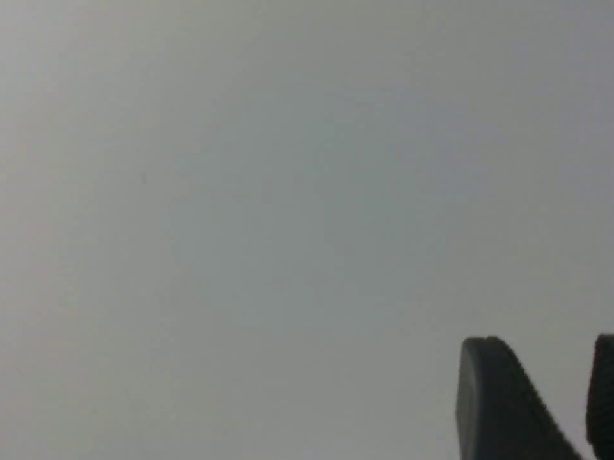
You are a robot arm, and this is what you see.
| depth at the point at (158, 358) | 40.9 centimeters. |
| the point at (125, 256) depth estimate | 40.5 centimeters. |
| the point at (158, 358)–the point at (61, 99) distance | 18.9 centimeters. |
| measured distance the point at (125, 256) to the point at (82, 110) | 10.3 centimeters. |
| sensor-to-point at (82, 110) distance | 39.7 centimeters. |
